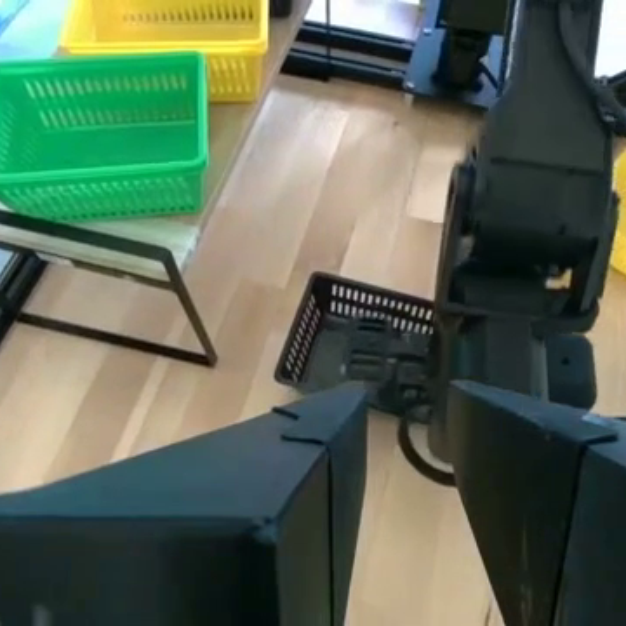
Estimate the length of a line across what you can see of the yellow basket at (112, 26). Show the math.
Real size ≈ 15.6 cm
Edge pixels: (59, 51), (265, 51)
Size in pixels = 265 − 59 = 206 px
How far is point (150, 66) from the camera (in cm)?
41.3
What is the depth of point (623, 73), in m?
0.623
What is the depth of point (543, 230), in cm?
27.0
